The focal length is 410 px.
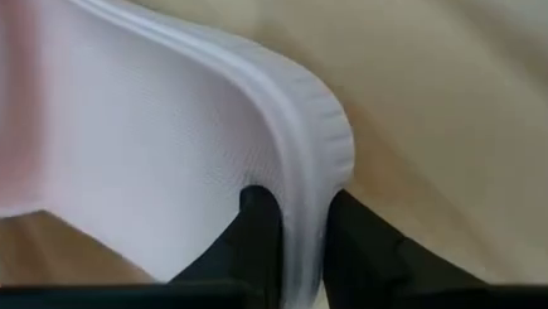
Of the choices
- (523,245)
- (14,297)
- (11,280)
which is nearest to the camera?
(14,297)

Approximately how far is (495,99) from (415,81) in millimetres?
25

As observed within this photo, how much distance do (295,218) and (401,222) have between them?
2.65 inches

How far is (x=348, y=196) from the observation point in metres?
0.098

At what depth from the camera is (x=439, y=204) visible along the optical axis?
13.8cm

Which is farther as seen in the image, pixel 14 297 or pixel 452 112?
pixel 452 112

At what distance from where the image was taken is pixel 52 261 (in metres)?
0.223

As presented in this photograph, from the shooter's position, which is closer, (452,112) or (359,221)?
(359,221)

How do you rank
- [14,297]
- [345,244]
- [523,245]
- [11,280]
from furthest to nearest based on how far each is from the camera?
1. [11,280]
2. [523,245]
3. [345,244]
4. [14,297]

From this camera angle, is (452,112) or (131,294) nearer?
(131,294)

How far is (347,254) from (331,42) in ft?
0.300

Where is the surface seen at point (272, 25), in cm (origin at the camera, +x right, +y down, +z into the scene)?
(-0.1, -5.0, 15.8)

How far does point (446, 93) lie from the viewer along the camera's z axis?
0.440ft

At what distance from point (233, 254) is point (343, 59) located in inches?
3.90

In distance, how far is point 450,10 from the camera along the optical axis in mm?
131

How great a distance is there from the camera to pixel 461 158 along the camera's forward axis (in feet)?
0.439

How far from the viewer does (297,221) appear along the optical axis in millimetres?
90

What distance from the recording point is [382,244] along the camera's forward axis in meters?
0.073

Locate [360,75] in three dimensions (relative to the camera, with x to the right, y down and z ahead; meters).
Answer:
(0.031, -0.028, 0.145)

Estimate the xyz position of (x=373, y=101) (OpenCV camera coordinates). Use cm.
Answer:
(3.5, -1.9, 14.4)

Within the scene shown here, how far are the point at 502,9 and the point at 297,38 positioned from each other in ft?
0.223

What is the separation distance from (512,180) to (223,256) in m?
0.103

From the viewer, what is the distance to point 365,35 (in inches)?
5.64
